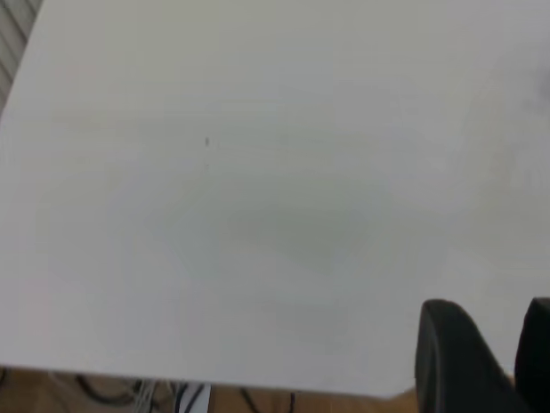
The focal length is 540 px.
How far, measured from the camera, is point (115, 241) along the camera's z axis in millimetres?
513

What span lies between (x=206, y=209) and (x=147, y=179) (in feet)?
0.225

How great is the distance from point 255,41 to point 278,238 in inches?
9.53

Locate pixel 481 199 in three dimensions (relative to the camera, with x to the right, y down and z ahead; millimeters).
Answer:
(198, -6, 526)

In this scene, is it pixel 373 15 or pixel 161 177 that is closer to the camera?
pixel 161 177

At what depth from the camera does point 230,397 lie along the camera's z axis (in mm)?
1164

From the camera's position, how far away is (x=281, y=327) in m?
0.473

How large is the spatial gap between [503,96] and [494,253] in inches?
7.17

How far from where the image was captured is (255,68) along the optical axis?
1.976 feet

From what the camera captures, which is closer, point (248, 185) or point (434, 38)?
point (248, 185)

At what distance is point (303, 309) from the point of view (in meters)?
0.480

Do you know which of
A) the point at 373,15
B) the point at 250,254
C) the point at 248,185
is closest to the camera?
the point at 250,254

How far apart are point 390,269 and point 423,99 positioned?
198 mm

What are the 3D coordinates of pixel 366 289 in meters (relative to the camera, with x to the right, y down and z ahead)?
(0.082, 0.075, 0.487)

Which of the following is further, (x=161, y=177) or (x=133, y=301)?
(x=161, y=177)

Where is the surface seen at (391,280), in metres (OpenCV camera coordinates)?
(0.105, 0.067, 0.491)

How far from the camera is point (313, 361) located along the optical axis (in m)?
0.459

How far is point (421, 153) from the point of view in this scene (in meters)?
0.550

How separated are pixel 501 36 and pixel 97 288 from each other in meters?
0.505

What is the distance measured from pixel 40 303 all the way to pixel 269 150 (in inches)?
10.05

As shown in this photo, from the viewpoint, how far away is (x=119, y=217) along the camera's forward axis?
524mm

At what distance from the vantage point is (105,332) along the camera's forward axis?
1.556 feet

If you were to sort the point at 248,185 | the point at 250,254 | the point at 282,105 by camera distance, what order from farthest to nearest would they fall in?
1. the point at 282,105
2. the point at 248,185
3. the point at 250,254
